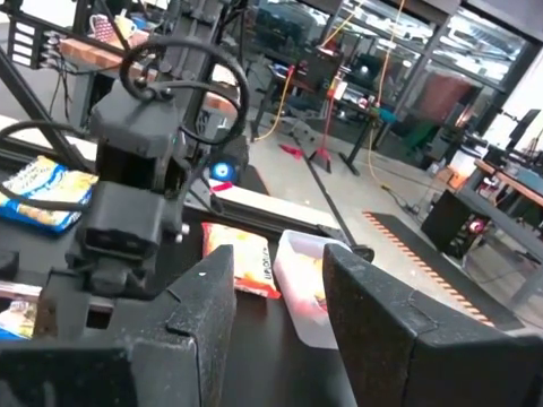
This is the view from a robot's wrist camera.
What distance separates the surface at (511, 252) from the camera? 3.27 m
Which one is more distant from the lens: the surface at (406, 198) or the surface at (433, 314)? the surface at (406, 198)
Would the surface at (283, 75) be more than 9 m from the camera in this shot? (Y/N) N
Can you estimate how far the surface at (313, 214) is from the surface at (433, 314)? 0.79 m
